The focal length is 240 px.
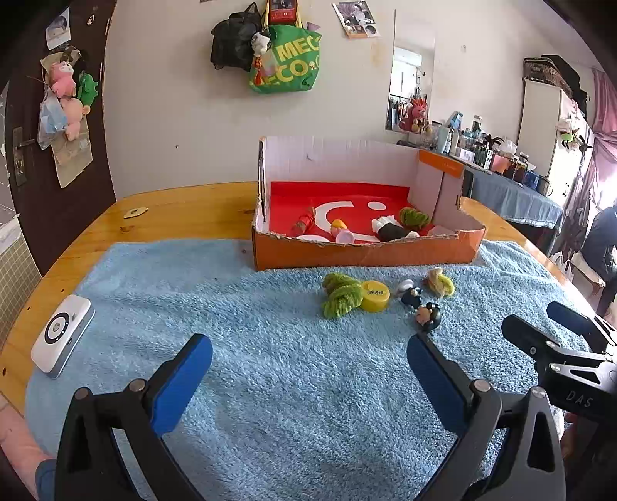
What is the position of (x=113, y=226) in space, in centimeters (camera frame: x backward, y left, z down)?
(-32.0, 35.8, -7.5)

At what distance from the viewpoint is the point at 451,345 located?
16.6cm

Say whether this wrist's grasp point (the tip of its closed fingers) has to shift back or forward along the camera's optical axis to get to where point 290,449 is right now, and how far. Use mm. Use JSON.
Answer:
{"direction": "back", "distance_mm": 24}

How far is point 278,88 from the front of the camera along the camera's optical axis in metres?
0.912

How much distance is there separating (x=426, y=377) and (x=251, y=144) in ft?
4.428

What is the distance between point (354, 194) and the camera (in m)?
0.401

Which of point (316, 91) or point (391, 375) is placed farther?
point (316, 91)

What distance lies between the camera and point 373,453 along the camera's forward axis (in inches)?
4.09

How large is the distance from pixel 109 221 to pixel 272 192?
339 mm

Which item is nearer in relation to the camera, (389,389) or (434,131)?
(389,389)

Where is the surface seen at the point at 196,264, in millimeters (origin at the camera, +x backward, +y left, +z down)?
(-234, 121, -4)

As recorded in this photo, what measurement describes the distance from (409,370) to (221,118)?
1.363 m

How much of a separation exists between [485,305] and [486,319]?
0.072ft

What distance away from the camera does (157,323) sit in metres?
0.169

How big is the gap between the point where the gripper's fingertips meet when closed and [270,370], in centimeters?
4.7

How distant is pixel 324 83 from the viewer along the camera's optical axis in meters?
0.988

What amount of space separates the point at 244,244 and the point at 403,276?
18.1 centimetres

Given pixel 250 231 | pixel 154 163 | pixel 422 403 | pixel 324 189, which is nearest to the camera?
pixel 422 403

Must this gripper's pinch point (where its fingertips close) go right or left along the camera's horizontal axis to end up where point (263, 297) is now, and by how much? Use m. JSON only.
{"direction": "left", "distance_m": 0.039}

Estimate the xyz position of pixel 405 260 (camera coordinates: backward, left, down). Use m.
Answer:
(-0.240, -0.104, -0.007)

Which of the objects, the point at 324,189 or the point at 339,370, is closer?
the point at 339,370

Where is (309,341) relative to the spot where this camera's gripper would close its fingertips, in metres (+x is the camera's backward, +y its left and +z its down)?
(-0.041, -0.001, 0.021)

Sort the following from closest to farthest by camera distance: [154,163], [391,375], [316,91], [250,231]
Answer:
[391,375], [250,231], [316,91], [154,163]

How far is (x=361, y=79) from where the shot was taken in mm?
984

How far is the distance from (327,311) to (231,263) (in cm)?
11.6

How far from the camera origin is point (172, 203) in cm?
39.2

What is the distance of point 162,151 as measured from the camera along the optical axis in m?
1.069
